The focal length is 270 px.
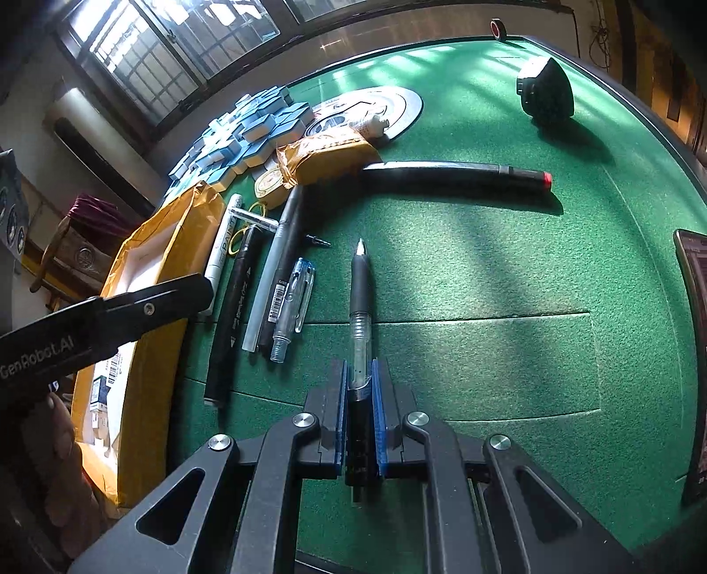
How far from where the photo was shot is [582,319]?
3.92 inches

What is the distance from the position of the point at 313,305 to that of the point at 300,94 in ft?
1.726

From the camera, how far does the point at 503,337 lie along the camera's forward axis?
115mm

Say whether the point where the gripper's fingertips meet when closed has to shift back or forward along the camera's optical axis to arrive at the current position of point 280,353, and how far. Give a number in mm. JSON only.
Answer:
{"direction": "forward", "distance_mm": 20}

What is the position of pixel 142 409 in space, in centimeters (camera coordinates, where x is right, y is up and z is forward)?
(-15.7, -8.2, 14.2)

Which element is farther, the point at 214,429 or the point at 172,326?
the point at 172,326

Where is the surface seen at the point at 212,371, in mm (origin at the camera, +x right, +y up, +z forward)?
(-93, -48, 156)

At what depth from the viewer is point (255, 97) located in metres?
0.472

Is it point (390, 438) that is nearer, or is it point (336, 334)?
point (390, 438)

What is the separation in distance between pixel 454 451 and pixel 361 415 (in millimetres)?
54

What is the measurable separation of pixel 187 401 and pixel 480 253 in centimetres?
23.0

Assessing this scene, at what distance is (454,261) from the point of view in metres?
0.143

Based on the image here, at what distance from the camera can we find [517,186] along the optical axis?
14.1cm

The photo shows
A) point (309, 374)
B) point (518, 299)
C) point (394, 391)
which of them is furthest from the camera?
point (309, 374)

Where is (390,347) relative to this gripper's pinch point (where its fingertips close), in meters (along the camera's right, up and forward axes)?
(0.017, 0.012, 0.006)

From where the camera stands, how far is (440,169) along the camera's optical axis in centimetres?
16.3

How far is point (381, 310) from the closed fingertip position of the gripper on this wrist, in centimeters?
3.7

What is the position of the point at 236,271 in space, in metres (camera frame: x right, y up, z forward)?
(-0.089, 0.020, 0.190)

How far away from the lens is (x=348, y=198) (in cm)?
20.3

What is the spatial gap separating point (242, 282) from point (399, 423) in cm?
15.6

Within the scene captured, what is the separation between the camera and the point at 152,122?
4.059 feet

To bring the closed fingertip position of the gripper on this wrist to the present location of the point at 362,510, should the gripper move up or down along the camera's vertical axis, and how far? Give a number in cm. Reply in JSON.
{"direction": "down", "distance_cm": 6.4}

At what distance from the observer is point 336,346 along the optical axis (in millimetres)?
147

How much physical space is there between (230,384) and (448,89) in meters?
0.383

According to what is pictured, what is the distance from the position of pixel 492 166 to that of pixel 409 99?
0.193 meters

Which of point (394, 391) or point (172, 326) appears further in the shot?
point (172, 326)

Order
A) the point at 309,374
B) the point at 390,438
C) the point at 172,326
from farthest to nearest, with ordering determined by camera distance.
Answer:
the point at 172,326, the point at 309,374, the point at 390,438
